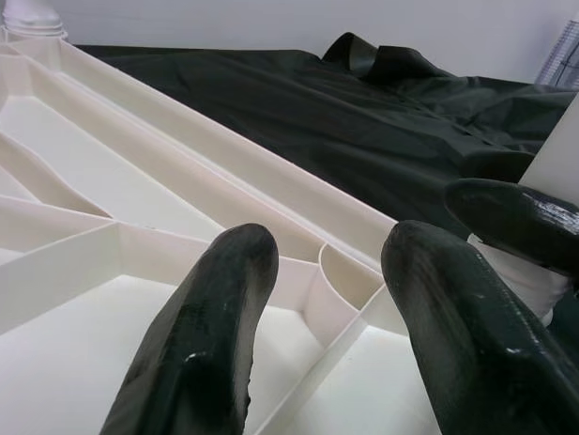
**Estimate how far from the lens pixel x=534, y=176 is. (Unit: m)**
Roughly 0.126 m

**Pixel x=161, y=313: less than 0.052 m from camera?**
No

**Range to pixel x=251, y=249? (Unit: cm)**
Roughly 8.5 cm

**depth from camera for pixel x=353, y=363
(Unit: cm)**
Roughly 14.9 cm

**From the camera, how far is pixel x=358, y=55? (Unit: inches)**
Roughly 27.3 in

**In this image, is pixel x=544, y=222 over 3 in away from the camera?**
Yes

